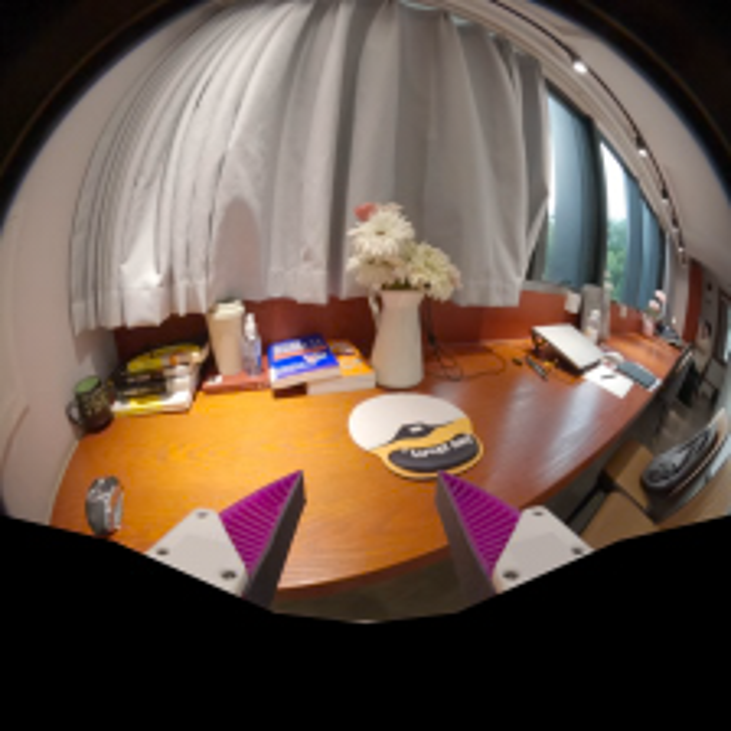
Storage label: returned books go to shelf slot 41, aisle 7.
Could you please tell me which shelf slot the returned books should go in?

Shelf slot 41

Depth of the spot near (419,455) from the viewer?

About 40.9 centimetres.

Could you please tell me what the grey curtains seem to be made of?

Woven fabric

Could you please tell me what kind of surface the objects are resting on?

They are resting on a long, glossy wooden desk.

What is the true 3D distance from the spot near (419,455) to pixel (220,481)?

They're about 30.1 centimetres apart.

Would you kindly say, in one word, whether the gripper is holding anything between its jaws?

No

